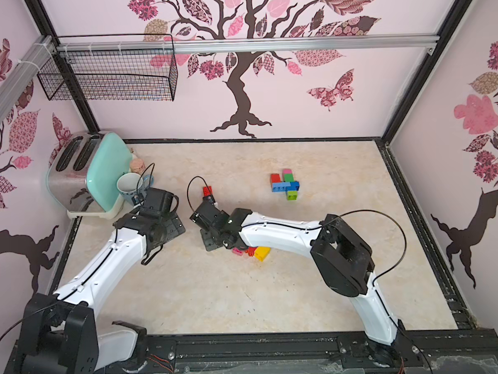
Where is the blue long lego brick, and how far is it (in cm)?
(285, 186), 105.6 cm
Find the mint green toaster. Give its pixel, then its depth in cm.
(83, 172), 89.7 cm
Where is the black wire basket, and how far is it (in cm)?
(143, 67), 96.0 cm
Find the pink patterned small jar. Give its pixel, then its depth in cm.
(137, 166), 101.1 cm
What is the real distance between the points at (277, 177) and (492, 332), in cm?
72.1
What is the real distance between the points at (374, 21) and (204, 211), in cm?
77.0
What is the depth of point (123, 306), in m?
0.837
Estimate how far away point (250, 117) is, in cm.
120.6
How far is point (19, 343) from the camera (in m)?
0.415
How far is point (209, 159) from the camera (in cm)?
117.7
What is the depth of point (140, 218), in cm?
61.9
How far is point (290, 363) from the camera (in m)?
0.742
